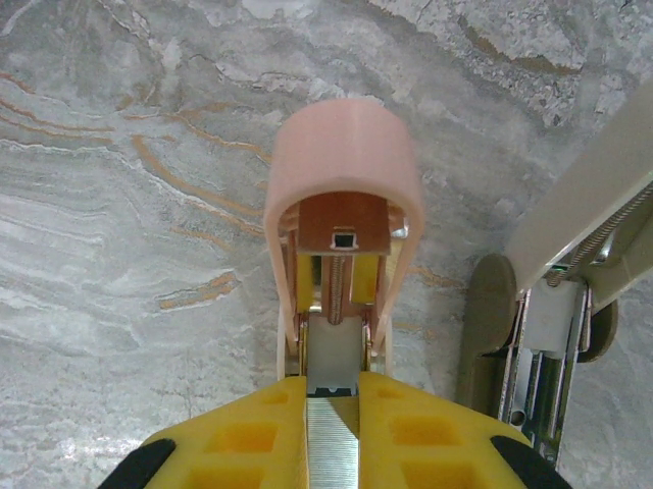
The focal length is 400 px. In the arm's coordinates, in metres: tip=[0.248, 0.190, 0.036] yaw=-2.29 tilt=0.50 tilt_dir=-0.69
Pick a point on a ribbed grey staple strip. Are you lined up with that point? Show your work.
Ribbed grey staple strip: at (334, 459)
Spot straight below the gripper: (332, 394)
Gap right in the picture: about 0.000 m
Gap up in the picture: about -0.015 m
Picture right, in the arm's axes = (cos(yaw), sin(yaw)) = (cos(-2.29), sin(-2.29)) = (-0.659, -0.752)
Picture up, in the arm's axes = (-sin(yaw), cos(yaw)) = (0.752, -0.659)
Move = gap right * picture right + gap up * picture up = 0.000 * (-0.659, -0.752) + (-0.015) * (0.752, -0.659) = (-0.011, 0.010) m
Target = tip + move = (0.248, 0.190) + (-0.011, 0.010) = (0.237, 0.200) m
Distance to move = sqrt((-0.011)^2 + 0.010^2) = 0.015 m
Lined up (within 0.02 m)? 0.015 < 0.02, so yes
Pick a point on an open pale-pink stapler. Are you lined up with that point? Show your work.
Open pale-pink stapler: at (344, 164)
Spot straight below the gripper: (332, 394)
Gap right in the picture: about 0.003 m
Gap up in the picture: about 0.042 m
Picture right, in the arm's axes = (cos(yaw), sin(yaw)) = (cos(-2.29), sin(-2.29)) = (-0.659, -0.752)
Picture up, in the arm's axes = (-sin(yaw), cos(yaw)) = (0.752, -0.659)
Move = gap right * picture right + gap up * picture up = 0.003 * (-0.659, -0.752) + 0.042 * (0.752, -0.659) = (0.030, -0.030) m
Target = tip + move = (0.248, 0.190) + (0.030, -0.030) = (0.278, 0.160) m
Distance to move = sqrt(0.030^2 + (-0.030)^2) = 0.042 m
Lined up (within 0.02 m)? 0.042 >= 0.02, so no
